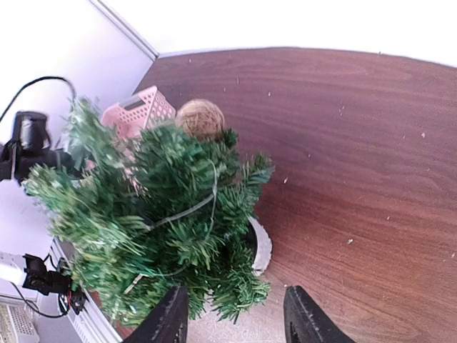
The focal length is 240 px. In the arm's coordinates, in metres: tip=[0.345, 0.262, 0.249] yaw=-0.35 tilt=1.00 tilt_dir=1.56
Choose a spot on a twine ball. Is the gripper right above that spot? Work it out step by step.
Twine ball: at (201, 118)
Where the gripper would land: (319, 288)
Error right in the image: about -0.059 m
Error up in the image: about 0.157 m
Image right, in the arm's axes = (cos(yaw), sin(yaw)) = (cos(-0.35), sin(-0.35)) = (0.939, -0.343)
Image up, in the arm's axes = (-sin(yaw), cos(yaw)) = (0.343, 0.939)
Move = error right * image right + error up * image up = -0.059 * (0.939, -0.343) + 0.157 * (0.343, 0.939) = (-0.002, 0.168) m
Goal = tip + move = (0.345, 0.262) + (-0.002, 0.168) = (0.343, 0.430) m
Distance to move = sqrt((-0.002)^2 + 0.168^2) = 0.168 m
Lined up (within 0.02 m)? 0.168 >= 0.02, so no
